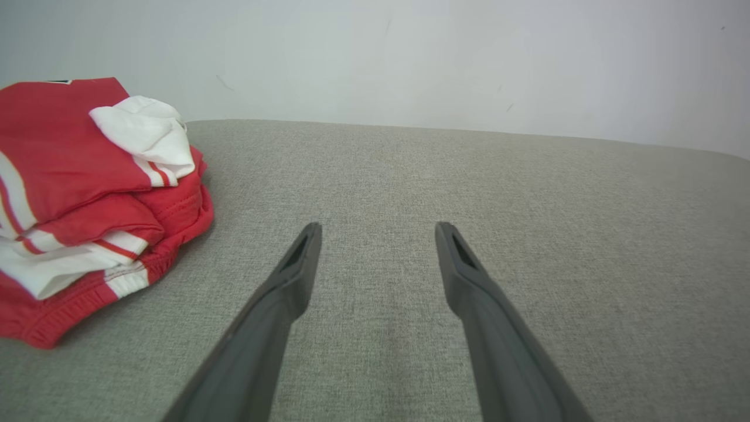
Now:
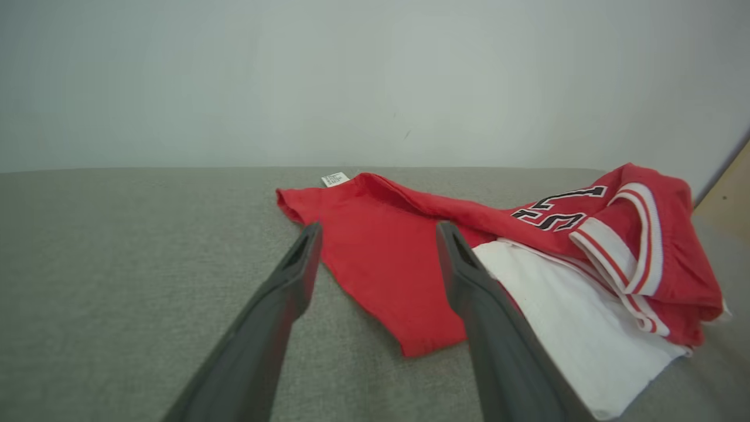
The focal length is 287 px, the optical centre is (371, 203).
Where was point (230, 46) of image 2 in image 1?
[361, 24]
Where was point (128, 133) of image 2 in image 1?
[281, 100]
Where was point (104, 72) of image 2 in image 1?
[269, 52]
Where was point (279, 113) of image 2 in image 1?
[394, 81]
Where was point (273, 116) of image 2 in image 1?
[390, 84]
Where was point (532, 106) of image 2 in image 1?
[648, 68]
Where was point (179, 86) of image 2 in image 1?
[320, 61]
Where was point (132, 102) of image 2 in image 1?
[286, 75]
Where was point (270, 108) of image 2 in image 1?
[388, 77]
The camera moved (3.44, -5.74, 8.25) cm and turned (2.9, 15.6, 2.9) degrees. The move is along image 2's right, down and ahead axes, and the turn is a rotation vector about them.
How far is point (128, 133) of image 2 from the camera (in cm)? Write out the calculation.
Same point in image 1: (281, 100)
Lens distortion: too large to triangulate
Depth ≈ 42.0 cm
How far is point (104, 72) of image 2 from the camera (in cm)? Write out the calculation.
Same point in image 1: (269, 52)
Lens distortion: too large to triangulate
Depth ≈ 37.6 cm
